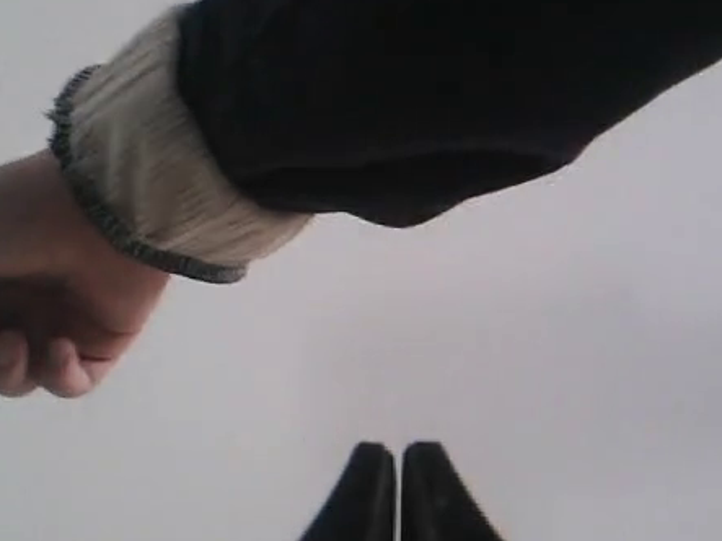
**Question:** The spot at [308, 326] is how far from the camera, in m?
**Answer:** It's about 0.64 m away.

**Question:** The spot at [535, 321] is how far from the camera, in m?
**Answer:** It's about 0.64 m away.

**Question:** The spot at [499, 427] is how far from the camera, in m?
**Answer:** It's about 0.63 m away.

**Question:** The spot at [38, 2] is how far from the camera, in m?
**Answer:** It's about 0.58 m away.

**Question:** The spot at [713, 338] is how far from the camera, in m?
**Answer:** It's about 0.63 m away.

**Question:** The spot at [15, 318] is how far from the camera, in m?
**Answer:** It's about 0.30 m away.

